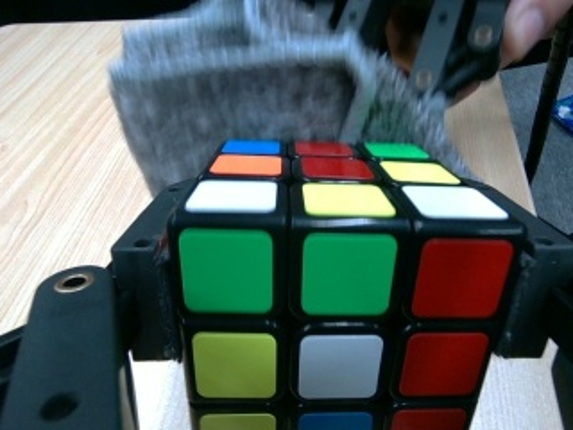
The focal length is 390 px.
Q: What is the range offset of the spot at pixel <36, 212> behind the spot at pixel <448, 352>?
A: 21.0 cm
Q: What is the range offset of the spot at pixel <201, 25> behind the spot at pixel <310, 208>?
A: 3.7 cm
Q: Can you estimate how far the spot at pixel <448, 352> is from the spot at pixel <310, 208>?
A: 4.2 cm
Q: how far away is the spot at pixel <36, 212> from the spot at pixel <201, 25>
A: 24.6 cm
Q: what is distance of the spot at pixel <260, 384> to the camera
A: 8.1 cm
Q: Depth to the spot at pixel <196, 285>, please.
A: 7.3 cm
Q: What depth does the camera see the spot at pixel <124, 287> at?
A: 7.6 cm
